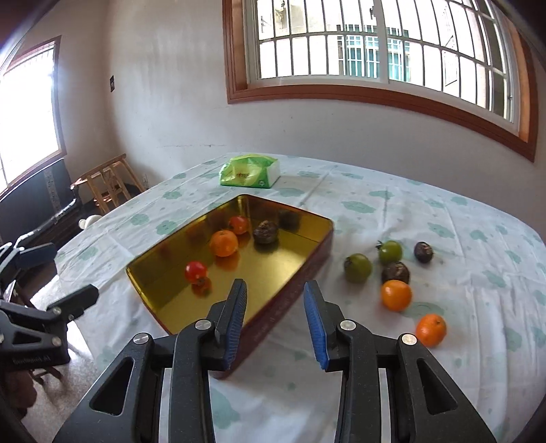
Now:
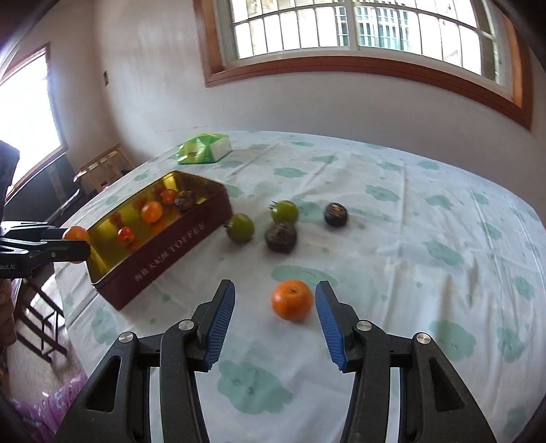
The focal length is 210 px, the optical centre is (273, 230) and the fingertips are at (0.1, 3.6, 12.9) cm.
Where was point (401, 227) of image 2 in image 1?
[465, 261]
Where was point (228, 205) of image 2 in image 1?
[331, 242]
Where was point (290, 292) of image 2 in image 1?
[436, 323]
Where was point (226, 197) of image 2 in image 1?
[332, 233]
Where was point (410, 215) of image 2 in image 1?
[465, 249]
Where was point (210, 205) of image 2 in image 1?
[326, 243]
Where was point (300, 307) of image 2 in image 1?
[443, 335]
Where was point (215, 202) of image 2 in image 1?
[328, 240]
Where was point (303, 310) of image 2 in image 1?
[444, 335]
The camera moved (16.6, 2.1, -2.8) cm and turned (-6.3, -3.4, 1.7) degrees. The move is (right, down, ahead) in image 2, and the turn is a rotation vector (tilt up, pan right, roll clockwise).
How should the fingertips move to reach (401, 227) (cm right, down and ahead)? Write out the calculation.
Match in image 1: (465, 261)
Lens distortion: too large to triangulate
Depth by eye ≈ 26.0 cm
Right of the camera ≈ 18.2 cm
Down from the camera ≈ -0.4 cm
Offset = (right, down, depth) - fingertips = (18.2, -0.4, 26.0) - (0.1, 3.6, 12.9) = (18.1, -4.0, 13.1) cm
Between the fingers? no
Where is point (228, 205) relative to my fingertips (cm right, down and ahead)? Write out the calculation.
Match in image 1: (331, 242)
Lens distortion: small
Without the rotation = (331, 242) rotated by (6.3, 3.4, -1.7) degrees = (345, 217)
Disparity in x = 345 - 228 = 117 px
Pixels from centre = 345 - 273 = 72 px
Depth = (focal length × move right - pixels from centre × move ahead) / disparity = (210 × 16.6 - 72 × (-2.8)) / 117 = (3486 - (-201.6)) / 117 = 3687.6 / 117 = 31.5 cm
Right of the camera ≈ -6.9 cm
Down from the camera ≈ -3.8 cm
Offset = (right, down, depth) - fingertips = (-6.9, -3.8, 31.5) - (0.1, 3.6, 12.9) = (-7.0, -7.4, 18.6) cm
Between the fingers? no
